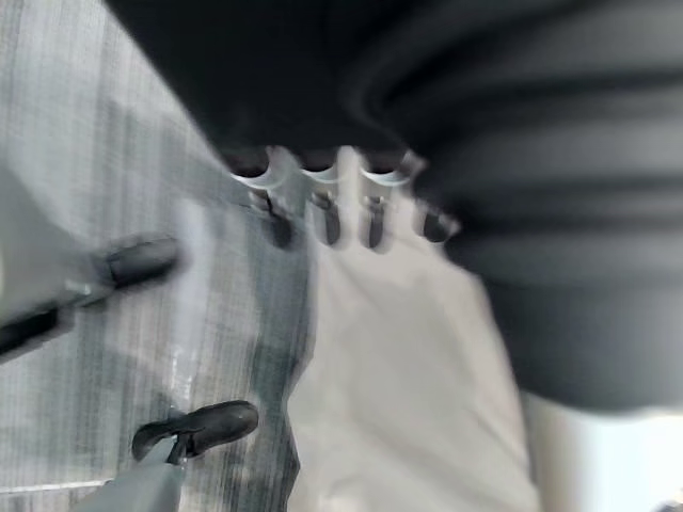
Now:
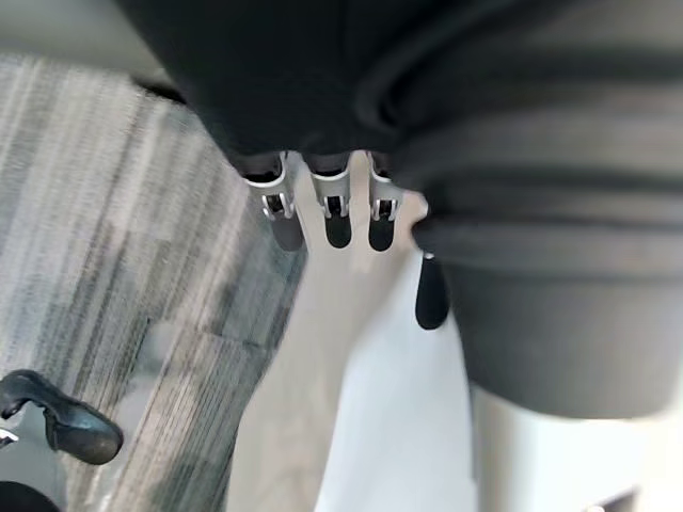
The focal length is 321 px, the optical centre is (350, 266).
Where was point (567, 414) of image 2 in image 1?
on the gripper
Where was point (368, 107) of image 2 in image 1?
on the gripper
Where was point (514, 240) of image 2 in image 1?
moved
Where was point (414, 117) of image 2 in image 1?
on the gripper
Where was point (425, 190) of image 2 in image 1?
on the gripper
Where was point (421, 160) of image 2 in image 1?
on the gripper
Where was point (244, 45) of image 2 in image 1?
on the gripper
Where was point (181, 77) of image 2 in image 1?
on the gripper
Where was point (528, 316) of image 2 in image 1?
on the gripper
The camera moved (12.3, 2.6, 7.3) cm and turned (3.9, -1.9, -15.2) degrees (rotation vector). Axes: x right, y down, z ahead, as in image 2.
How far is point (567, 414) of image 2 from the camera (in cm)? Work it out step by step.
In image 1: it moves with the camera, so can't triangulate
Depth by eye ~ 6.4 cm
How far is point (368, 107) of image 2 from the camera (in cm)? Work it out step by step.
In image 1: it moves with the camera, so can't triangulate
Depth by eye ~ 6.3 cm
